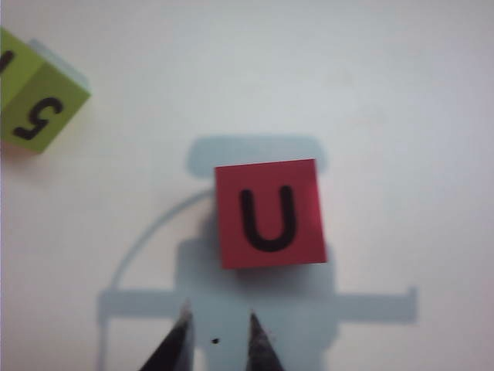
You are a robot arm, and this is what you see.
Which way sideways should the green block at [42, 98] move so that it sits halfway across the photo horizontally?
right
Given the red block at [268, 200], is the green block at [42, 98] left or right of it in the image?
left
Is the red block at [268, 200] wider than 3 cm in width?
yep
Against the red block at [268, 200], is the green block at [42, 98] down or up in the picture?
up
